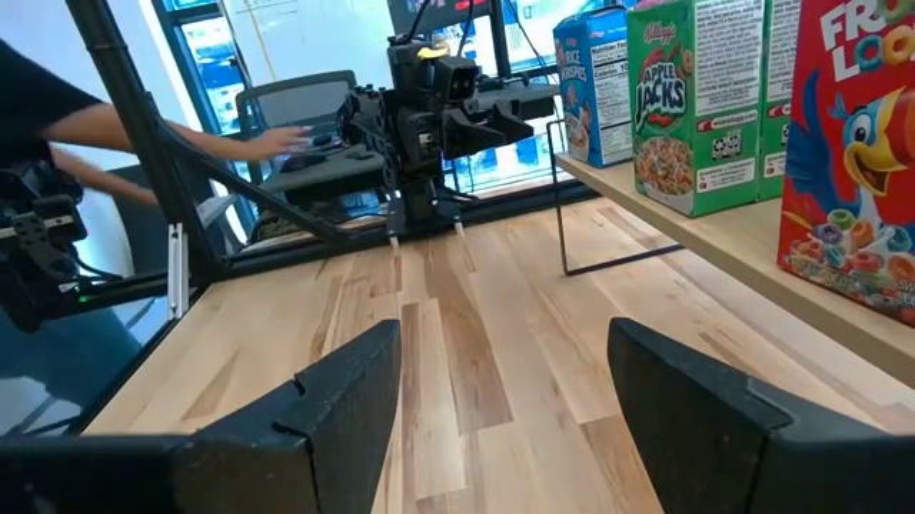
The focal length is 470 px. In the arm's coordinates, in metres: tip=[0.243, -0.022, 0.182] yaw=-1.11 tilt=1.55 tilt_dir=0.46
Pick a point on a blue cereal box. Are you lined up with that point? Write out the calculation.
Blue cereal box: at (589, 34)
Where the gripper would land if lowered straight down: below the picture
Error right in the picture: about 0.100 m
Error up in the picture: about 0.309 m
Picture right, in the arm's axes = (cos(yaw), sin(yaw)) = (cos(-1.11), sin(-1.11)) = (0.445, -0.896)
Picture up, in the arm's axes = (-sin(yaw), cos(yaw)) = (0.896, 0.445)
Move = error right * picture right + error up * picture up = 0.100 * (0.445, -0.896) + 0.309 * (0.896, 0.445) = (0.321, 0.048) m
Goal = tip + move = (0.243, -0.022) + (0.321, 0.048) = (0.564, 0.026) m
Length of the move = sqrt(0.321^2 + 0.048^2) = 0.325 m
Lined up (within 0.02 m)? 0.325 >= 0.02, so no
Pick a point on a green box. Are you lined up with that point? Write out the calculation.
Green box: at (769, 179)
Where the gripper would land if lowered straight down: below the picture
Error right in the picture: about 0.167 m
Error up in the picture: about 0.178 m
Picture right, in the arm's axes = (cos(yaw), sin(yaw)) = (cos(-1.11), sin(-1.11)) = (0.445, -0.896)
Picture up, in the arm's axes = (-sin(yaw), cos(yaw)) = (0.896, 0.445)
Move = error right * picture right + error up * picture up = 0.167 * (0.445, -0.896) + 0.178 * (0.896, 0.445) = (0.234, -0.070) m
Goal = tip + move = (0.243, -0.022) + (0.234, -0.070) = (0.477, -0.092) m
Length of the move = sqrt(0.234^2 + (-0.070)^2) = 0.244 m
Lined up (within 0.02 m)? 0.244 >= 0.02, so no
